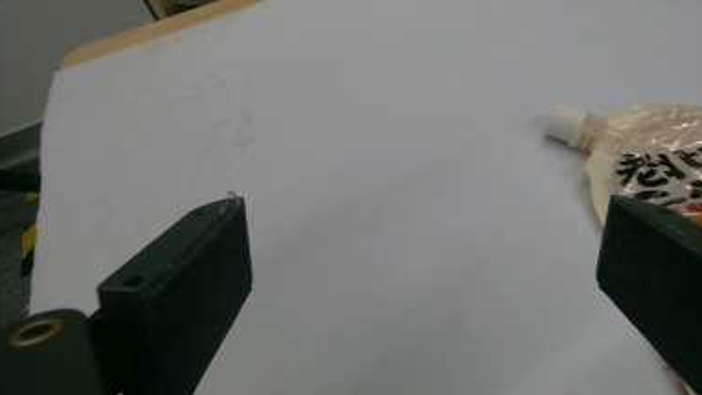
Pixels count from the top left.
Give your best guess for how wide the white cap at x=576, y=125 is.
Around 2.5 cm
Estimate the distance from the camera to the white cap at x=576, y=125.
Around 20.6 cm
